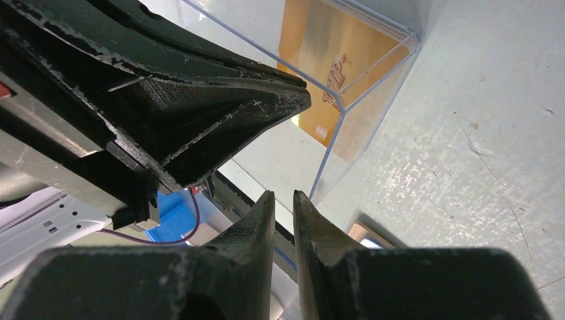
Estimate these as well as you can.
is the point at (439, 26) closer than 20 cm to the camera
yes
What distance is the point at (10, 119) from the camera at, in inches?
Depth: 2.9 in.
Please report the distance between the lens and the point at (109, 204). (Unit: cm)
That's 11.2 cm.
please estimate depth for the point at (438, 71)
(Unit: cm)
That's 12.7 cm.
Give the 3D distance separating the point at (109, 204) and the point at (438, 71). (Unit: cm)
15.0 cm or so.
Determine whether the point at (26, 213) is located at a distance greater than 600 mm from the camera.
no
